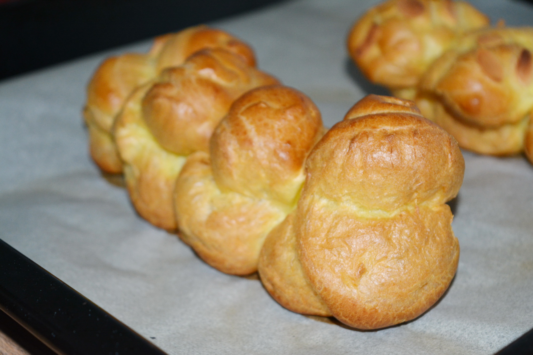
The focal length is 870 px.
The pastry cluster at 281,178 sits 24.3 centimetres from the camera.
